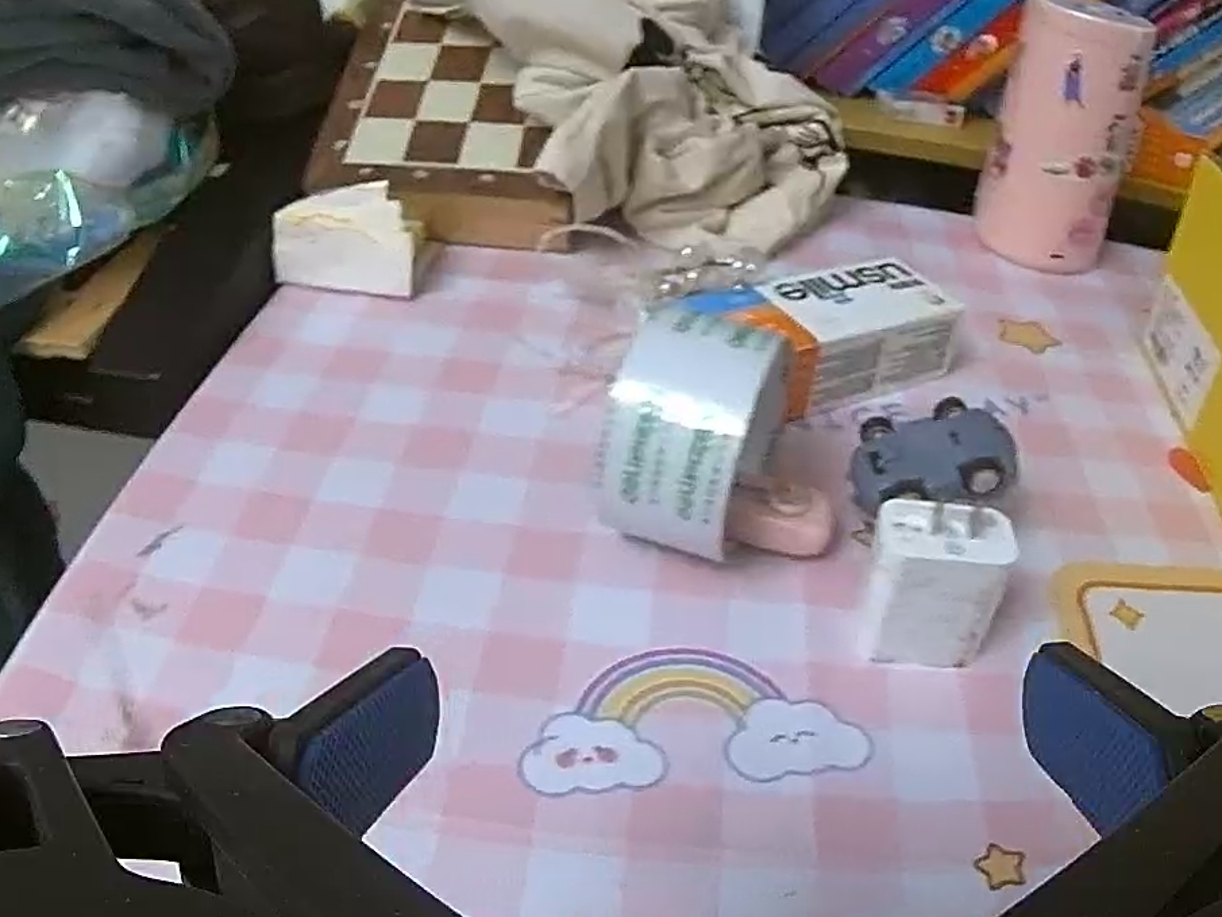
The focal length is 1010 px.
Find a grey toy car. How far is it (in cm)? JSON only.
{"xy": [935, 450], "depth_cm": 36.1}
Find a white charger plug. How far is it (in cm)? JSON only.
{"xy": [935, 585], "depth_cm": 30.9}
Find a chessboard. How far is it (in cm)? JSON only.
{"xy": [448, 116], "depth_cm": 51.7}
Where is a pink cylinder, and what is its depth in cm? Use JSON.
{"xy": [1063, 131], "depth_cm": 55.3}
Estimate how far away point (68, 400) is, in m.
0.402
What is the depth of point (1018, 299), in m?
0.567
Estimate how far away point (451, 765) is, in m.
0.275
